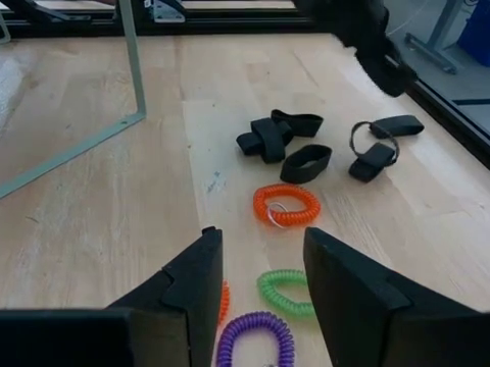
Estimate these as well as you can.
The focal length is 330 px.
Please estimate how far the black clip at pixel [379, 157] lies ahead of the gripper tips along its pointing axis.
21.4 centimeters
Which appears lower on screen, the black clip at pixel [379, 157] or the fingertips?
the fingertips
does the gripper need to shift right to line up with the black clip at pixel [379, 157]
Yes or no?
yes
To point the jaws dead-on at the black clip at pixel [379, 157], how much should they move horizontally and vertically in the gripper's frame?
right 13.4 centimeters / down 3.1 centimeters
